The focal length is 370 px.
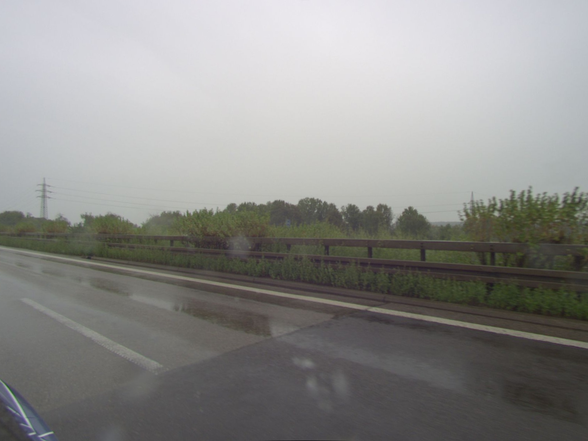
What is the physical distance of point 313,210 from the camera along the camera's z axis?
11.9 m

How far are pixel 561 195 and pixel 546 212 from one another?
0.36m

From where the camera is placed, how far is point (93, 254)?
18.8 metres

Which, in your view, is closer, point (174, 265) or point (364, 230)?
point (364, 230)

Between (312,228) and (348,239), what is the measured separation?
3.39m

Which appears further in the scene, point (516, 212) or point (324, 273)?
point (324, 273)

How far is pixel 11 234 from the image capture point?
3297 centimetres

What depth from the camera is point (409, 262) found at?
24.4 feet

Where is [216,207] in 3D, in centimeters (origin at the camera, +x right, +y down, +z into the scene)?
(-263, -44, 1264)

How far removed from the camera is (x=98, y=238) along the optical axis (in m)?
19.7

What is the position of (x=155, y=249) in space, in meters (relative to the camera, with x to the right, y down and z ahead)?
(-5.45, 1.11, 14.66)

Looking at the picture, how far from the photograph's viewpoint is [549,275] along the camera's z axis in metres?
5.80

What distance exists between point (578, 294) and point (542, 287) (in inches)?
21.6

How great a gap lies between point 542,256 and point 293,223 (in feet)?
23.3

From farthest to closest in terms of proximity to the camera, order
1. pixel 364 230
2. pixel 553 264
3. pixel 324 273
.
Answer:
pixel 364 230 → pixel 324 273 → pixel 553 264

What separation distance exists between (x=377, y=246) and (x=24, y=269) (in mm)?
12689

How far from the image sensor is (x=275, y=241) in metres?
10.3

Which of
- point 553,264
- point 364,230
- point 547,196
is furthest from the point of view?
point 364,230

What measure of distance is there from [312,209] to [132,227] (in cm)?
1038

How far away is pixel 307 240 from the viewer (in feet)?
31.6

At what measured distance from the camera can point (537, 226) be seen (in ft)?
19.6

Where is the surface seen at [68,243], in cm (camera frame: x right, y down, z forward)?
(-1294, 131, 2158)

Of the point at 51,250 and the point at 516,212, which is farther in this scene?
the point at 51,250
